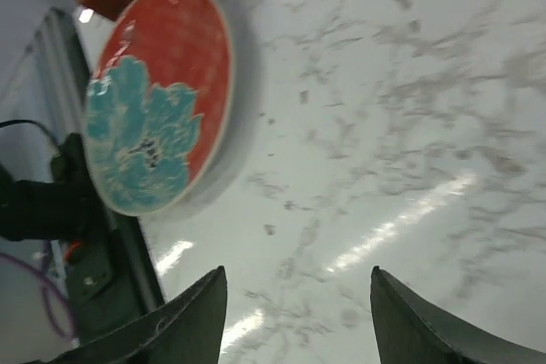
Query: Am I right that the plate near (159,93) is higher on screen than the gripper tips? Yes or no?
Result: Yes.
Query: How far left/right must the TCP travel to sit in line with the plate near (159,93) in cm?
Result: About 13.7 cm to the left, I think.
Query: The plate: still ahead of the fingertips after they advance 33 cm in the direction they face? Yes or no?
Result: No
